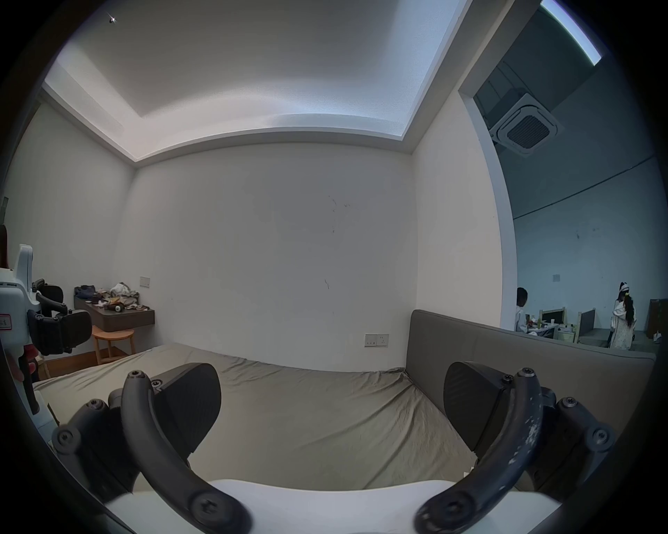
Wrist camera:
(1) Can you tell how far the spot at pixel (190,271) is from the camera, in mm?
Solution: 1379mm
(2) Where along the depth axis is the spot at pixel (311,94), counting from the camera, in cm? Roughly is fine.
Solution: 133cm
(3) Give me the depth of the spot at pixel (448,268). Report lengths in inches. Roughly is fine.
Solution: 40in
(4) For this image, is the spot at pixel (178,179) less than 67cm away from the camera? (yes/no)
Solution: no
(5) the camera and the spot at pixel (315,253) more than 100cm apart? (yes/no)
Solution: yes
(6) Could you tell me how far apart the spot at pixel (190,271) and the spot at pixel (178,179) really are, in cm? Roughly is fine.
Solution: 99cm
